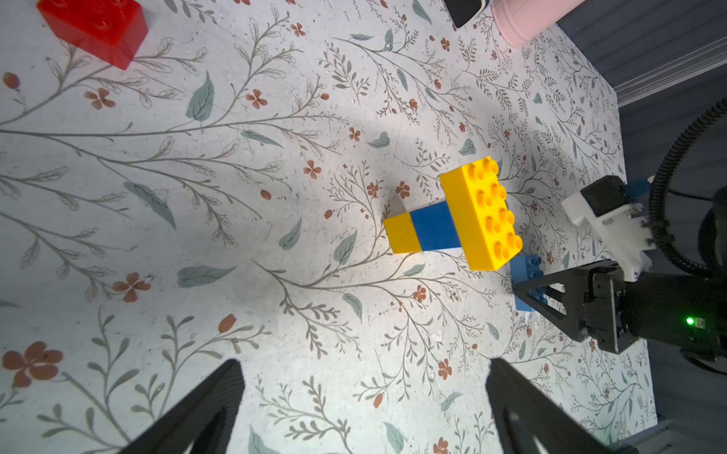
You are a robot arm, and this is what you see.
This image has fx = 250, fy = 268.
left-right and up-down from the gripper axis to the blue block at (432, 221) (millimetres): right by 51, up by 9
measured depth of the blue block at (432, 221) (millimetres): 183
